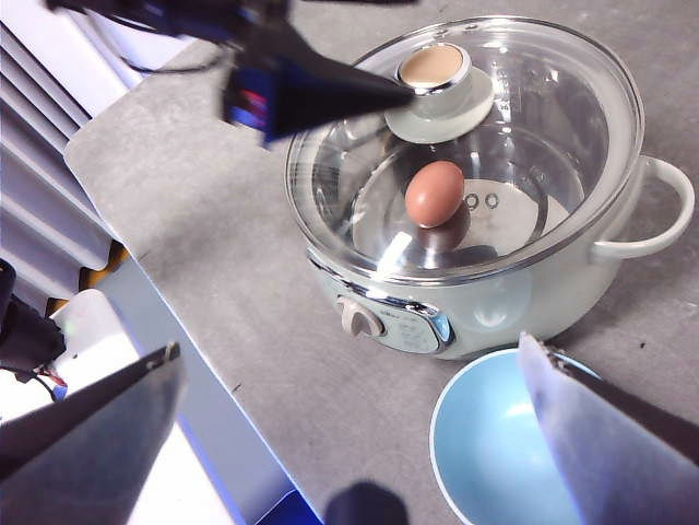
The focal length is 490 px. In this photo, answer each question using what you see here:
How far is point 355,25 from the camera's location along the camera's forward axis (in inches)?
27.51

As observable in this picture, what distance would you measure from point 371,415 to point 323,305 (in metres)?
0.116

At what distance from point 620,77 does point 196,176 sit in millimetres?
486

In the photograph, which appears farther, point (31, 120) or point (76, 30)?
point (31, 120)

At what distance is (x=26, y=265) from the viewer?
1442mm

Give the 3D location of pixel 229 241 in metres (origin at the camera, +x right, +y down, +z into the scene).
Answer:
(-0.143, -0.022, 0.547)

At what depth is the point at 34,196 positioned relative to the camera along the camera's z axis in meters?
1.420

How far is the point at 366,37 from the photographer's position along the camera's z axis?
675mm

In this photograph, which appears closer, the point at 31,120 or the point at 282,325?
the point at 282,325

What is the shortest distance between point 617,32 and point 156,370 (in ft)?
1.995

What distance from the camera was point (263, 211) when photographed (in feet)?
1.826

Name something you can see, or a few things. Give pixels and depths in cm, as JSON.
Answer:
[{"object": "brown egg", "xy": [436, 194], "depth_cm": 37.8}, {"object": "lid", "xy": [546, 131], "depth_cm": 38.5}]

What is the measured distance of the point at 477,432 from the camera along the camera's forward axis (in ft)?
0.318

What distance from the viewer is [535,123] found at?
388mm

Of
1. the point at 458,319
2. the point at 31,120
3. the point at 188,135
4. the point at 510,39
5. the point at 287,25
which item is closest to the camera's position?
the point at 287,25

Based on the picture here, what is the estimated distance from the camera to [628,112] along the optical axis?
0.985 ft

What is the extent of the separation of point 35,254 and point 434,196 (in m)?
1.501

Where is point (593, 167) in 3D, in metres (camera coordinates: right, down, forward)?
(0.158, -0.063, 0.333)
